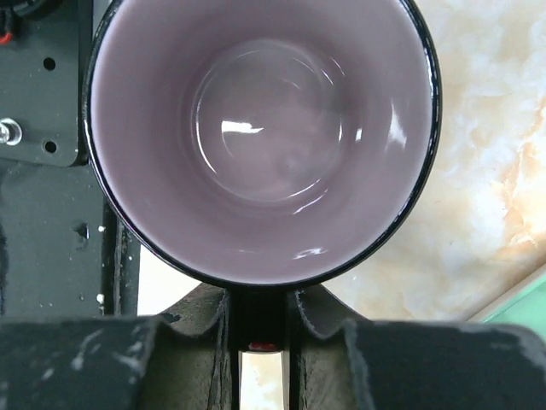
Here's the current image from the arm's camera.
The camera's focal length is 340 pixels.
Input: Determine whether the spot at (137,108) is located at a distance greater than 12 cm from the camera. True or false?
Output: False.
Input: Am I right that the spot at (350,123) is closer to the camera than the spot at (468,145), or not? True or false?
Output: True.
Input: Judging by depth only, is the spot at (92,308) nearer to the viewer than the spot at (472,109)? True or false?
Output: False.
Input: Depth reading at the spot at (297,133)? I need it in centimeters.
Output: 12.2
Input: What's the camera's distance to the spot at (90,109)? I need it in centimeters.
Output: 8.1
Input: Give the 3D distance separating the spot at (92,308) and the spot at (297,133). I need it in centimeters.
Output: 16.9
